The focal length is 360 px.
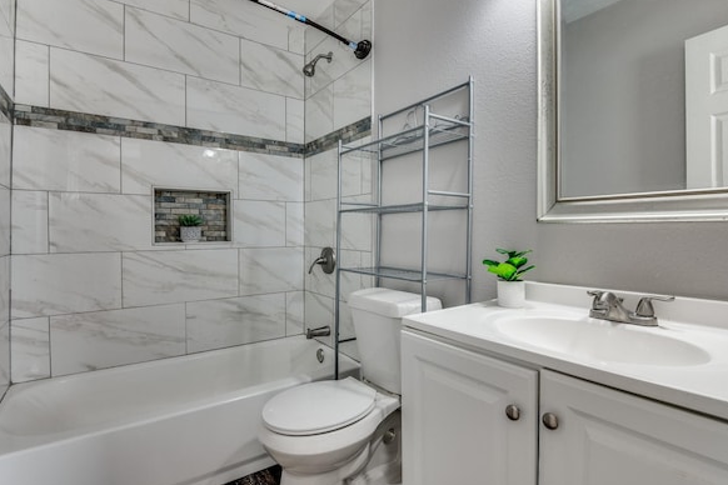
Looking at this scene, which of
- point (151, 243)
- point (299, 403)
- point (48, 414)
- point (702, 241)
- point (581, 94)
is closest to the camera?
point (702, 241)

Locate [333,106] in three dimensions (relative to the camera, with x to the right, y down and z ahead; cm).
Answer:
(-19, -84, 226)

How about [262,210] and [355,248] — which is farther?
[262,210]

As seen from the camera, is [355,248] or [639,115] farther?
[355,248]

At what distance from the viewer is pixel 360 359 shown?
160 centimetres

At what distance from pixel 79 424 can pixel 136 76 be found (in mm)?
1808

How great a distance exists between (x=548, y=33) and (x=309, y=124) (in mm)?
1689

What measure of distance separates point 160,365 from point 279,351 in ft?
2.24

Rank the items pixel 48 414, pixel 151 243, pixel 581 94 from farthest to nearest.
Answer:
pixel 151 243 > pixel 48 414 > pixel 581 94

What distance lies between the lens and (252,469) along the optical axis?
5.53ft

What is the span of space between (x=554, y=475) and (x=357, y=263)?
1453 mm

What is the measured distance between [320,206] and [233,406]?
1.27 metres

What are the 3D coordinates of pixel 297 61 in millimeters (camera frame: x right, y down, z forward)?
(-467, -1271, 2565)

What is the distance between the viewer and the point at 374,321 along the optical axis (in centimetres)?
149

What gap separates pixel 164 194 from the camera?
7.24 feet

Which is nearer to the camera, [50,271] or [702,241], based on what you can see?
[702,241]

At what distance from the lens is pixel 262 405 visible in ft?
5.48

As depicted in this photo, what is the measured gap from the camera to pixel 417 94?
1.69m

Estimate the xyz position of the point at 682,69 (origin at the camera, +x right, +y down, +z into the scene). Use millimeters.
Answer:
(835, -454, 921)

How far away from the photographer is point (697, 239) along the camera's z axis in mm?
880

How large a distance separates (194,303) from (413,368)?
1663mm

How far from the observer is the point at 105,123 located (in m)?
1.97

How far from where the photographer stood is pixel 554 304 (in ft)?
3.78
